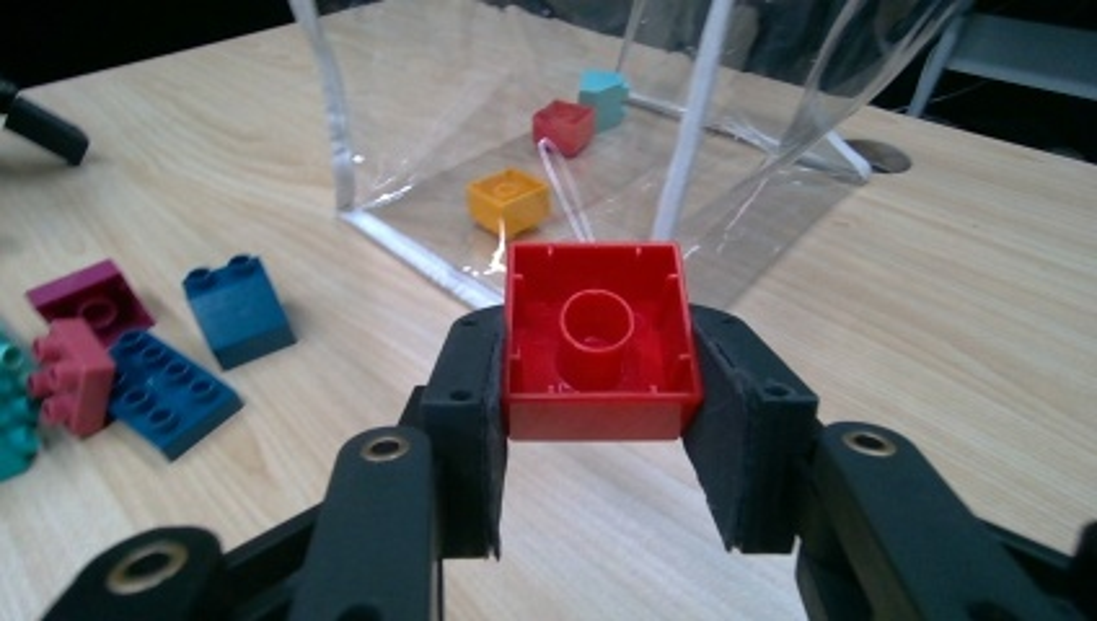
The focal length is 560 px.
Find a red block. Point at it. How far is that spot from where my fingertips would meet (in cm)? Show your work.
Where the fingertips would meet: at (592, 343), depth ≈ 11.2 cm
Red block: at (598, 366), depth ≈ 9.3 cm
Ahead = object depth - fingertip depth = 9.3 - 11.2 = -1.9 cm
Right of the fingertips ≈ 0.0 cm
Down from the fingertips ≈ 0.3 cm
Distance = √(ahead² + right² + down²) = √((-1.9)² + 0.0² + 0.3²) = 1.9 cm
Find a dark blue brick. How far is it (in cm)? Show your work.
Location: (231, 291)
Opposite edges: (220, 270), (257, 356)
Size in the image = √((257 - 220)² + (356 - 270)²) = 94 px
True size ≈ 3.9 cm
Depth = focal length · true size / size in the image = 560 · 3.9 / 94 = 23.2 cm
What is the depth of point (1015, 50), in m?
1.501
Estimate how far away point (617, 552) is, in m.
0.181
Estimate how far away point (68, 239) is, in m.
0.303
